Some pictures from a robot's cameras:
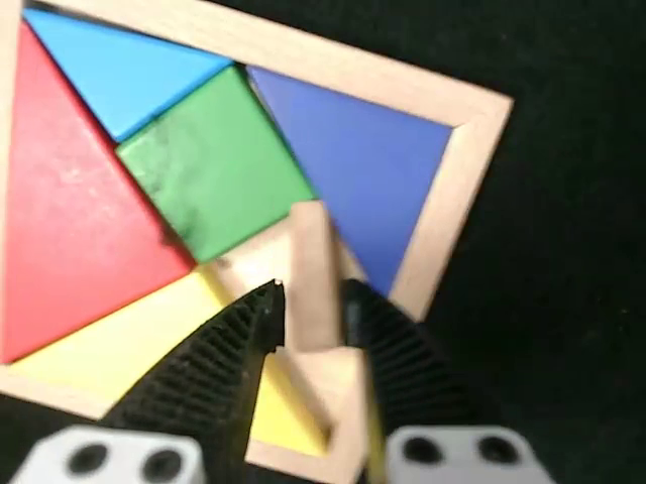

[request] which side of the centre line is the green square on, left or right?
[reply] left
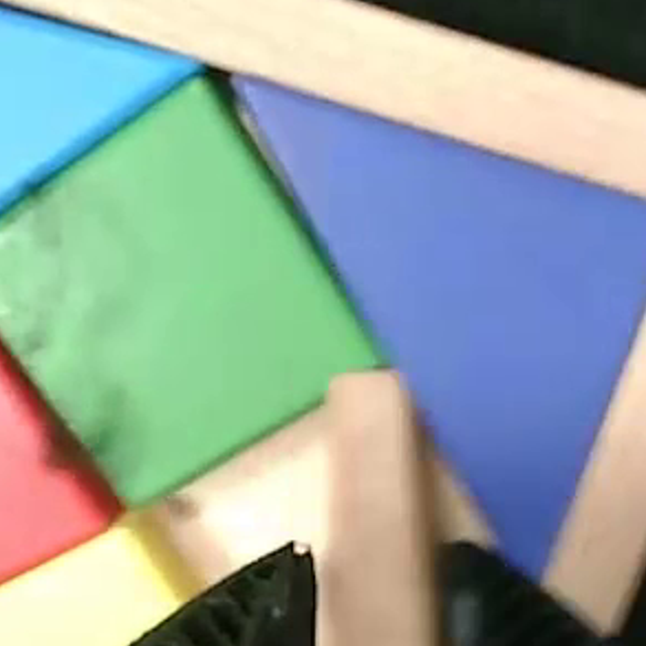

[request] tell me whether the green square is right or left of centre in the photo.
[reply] left
